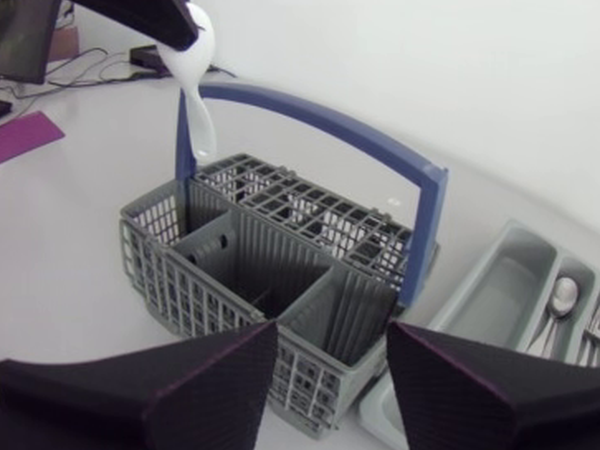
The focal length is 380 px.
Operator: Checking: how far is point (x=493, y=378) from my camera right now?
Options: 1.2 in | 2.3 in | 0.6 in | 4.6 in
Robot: 2.3 in
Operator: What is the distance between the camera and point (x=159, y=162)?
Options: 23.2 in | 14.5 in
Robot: 23.2 in
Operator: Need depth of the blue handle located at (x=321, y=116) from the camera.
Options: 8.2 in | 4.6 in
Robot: 8.2 in
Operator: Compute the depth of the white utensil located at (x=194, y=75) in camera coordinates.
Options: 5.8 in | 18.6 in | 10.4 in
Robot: 5.8 in
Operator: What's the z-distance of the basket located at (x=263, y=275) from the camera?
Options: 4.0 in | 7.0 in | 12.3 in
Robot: 12.3 in
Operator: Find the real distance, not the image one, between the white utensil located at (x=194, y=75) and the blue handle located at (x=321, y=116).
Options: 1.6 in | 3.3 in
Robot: 3.3 in
